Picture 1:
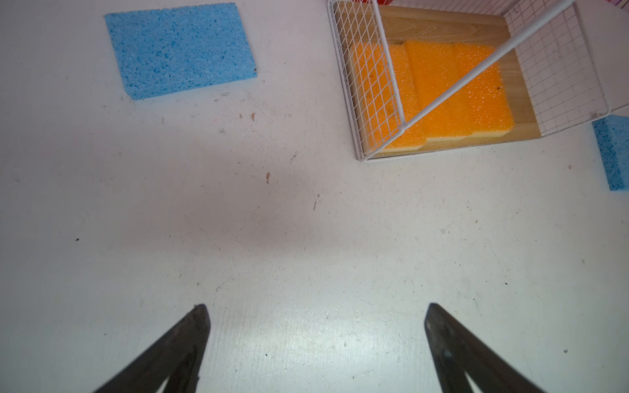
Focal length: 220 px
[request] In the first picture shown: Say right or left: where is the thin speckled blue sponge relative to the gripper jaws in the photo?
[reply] Left
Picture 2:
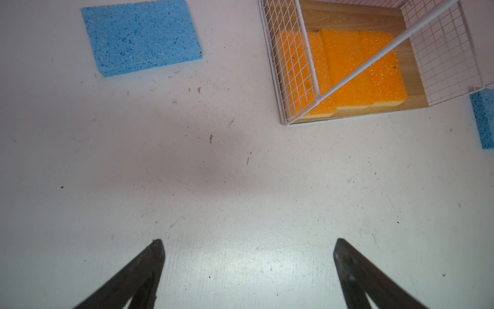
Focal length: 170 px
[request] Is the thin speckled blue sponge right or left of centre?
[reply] Left
